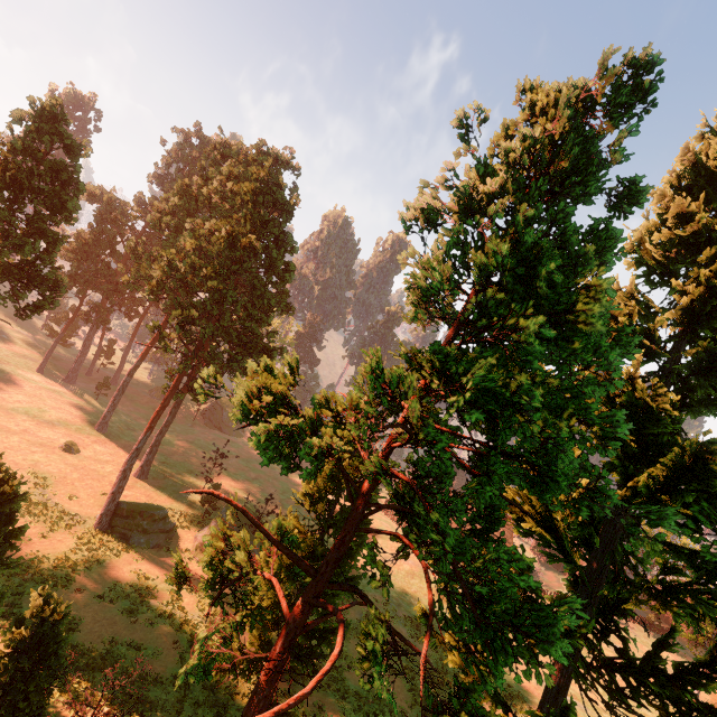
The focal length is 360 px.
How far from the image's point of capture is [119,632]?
19.2 meters

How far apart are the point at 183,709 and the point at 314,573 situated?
16045 millimetres

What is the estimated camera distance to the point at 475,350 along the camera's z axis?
6.86 meters

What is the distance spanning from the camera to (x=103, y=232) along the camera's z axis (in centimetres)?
4734

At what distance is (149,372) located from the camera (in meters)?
67.6

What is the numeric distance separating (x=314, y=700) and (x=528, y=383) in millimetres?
25200

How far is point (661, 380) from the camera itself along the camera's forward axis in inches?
511

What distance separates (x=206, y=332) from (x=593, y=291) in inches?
946

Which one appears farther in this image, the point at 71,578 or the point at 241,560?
the point at 71,578

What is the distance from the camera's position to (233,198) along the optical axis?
32.5 meters

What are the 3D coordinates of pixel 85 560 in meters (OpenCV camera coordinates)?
(-17.63, 13.07, 23.17)

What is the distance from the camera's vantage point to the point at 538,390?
5.15 metres

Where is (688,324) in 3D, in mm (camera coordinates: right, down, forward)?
(11921, -1235, 12953)

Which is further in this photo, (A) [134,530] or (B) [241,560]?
(A) [134,530]

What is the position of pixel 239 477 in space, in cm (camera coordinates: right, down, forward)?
(-1539, 1539, 4625)

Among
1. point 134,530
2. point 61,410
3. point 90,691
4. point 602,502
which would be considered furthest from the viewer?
point 61,410

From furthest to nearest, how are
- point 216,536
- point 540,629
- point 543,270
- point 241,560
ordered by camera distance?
point 216,536 > point 241,560 > point 543,270 > point 540,629

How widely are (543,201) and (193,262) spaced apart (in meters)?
27.7

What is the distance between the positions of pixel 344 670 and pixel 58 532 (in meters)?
21.4

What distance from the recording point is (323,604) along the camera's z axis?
741 centimetres

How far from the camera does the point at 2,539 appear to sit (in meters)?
14.1

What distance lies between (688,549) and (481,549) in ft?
25.9

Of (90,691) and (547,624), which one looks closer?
(547,624)
